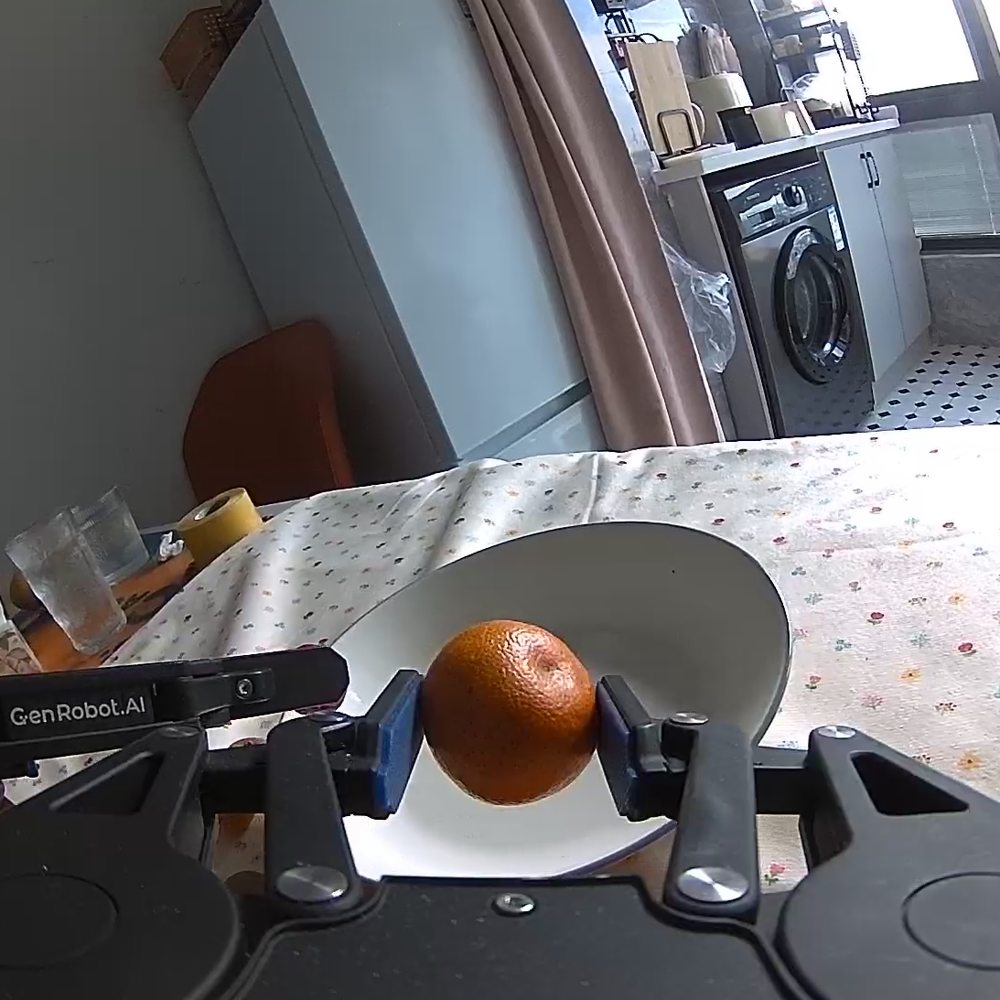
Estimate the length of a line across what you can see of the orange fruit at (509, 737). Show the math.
Actual size ~ 3.7 cm
Endpoints: (509, 620), (509, 805)
Size in pixels = 805 - 620 = 185 px
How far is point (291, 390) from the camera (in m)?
1.156
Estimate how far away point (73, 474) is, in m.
1.154
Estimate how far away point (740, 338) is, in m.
1.528
